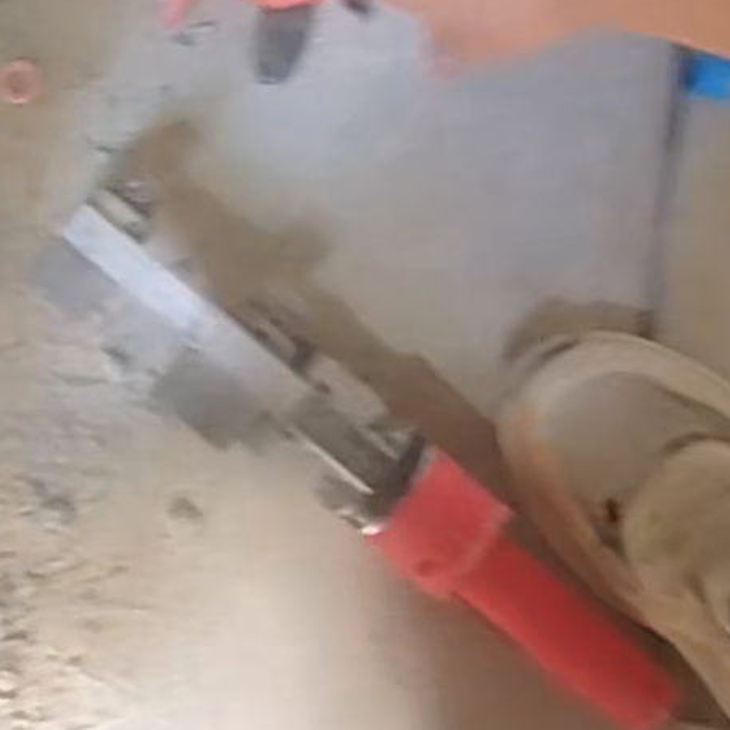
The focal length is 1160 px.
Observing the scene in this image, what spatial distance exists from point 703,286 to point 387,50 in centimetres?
20.5

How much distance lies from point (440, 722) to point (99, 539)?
18.1cm

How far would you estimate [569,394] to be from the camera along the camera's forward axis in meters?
0.546

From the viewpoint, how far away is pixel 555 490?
555mm

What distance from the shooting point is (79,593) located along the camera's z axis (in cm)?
55.4

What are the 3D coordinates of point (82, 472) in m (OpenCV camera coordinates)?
(-0.135, 0.052, 0.556)

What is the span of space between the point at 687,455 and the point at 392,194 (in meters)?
0.179

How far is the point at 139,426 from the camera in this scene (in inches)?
22.10

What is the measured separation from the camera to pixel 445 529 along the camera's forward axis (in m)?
0.513

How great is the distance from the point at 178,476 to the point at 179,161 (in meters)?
0.154

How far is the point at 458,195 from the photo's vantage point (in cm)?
58.6

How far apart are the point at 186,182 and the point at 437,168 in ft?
0.412

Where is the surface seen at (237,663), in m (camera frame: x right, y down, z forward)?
(-0.062, 0.140, 0.572)

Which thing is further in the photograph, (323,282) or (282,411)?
(323,282)

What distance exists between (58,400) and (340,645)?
0.585ft

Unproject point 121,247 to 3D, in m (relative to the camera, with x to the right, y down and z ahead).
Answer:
(-0.100, -0.048, 0.468)

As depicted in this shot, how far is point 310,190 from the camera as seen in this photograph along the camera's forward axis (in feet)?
1.883

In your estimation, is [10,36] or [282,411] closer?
[282,411]

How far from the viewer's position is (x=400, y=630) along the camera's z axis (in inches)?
22.90

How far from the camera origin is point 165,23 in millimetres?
556

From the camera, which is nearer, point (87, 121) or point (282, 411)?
point (282, 411)
